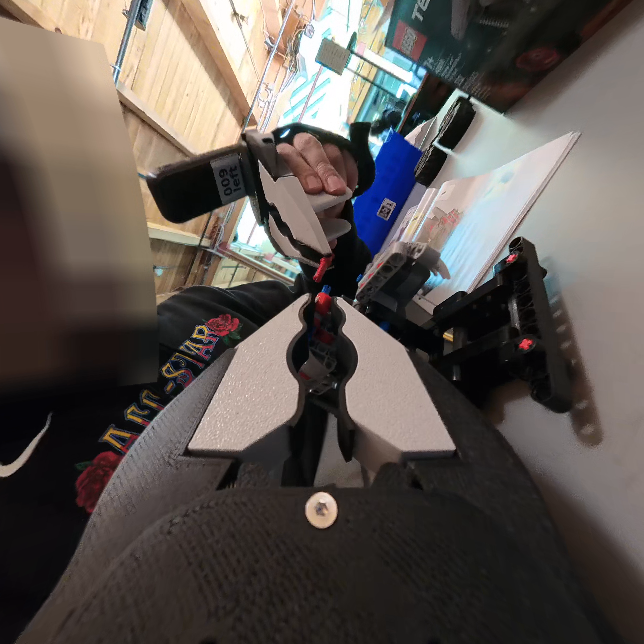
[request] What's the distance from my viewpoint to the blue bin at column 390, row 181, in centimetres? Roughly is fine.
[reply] 60 cm
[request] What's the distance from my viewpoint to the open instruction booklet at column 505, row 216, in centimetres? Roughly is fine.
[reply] 18 cm
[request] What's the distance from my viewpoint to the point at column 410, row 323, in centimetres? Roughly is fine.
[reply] 14 cm
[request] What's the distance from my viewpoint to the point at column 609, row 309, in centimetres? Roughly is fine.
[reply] 9 cm
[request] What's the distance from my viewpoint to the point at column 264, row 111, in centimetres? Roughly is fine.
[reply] 494 cm
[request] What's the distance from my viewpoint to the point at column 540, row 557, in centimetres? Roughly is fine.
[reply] 5 cm
